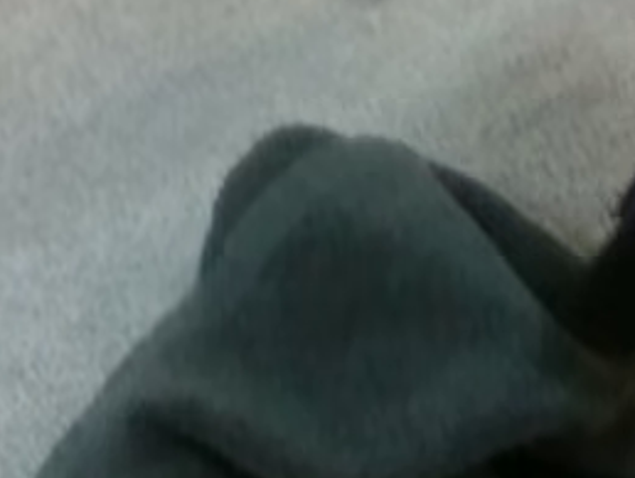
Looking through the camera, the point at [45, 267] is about 44 cm away.
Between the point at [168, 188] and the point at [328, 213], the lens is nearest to the point at [328, 213].
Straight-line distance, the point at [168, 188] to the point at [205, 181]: 1 cm.
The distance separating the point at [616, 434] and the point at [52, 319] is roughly 16 cm.
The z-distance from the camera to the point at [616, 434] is 38 cm.
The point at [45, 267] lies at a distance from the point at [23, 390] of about 4 cm.
